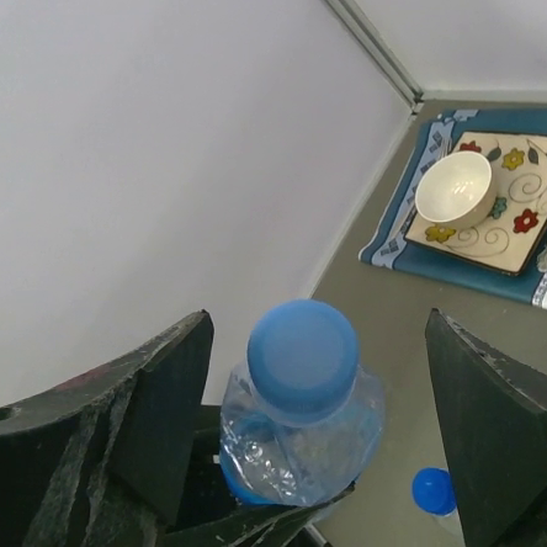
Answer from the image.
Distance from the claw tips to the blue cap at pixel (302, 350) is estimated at 0.013 metres.
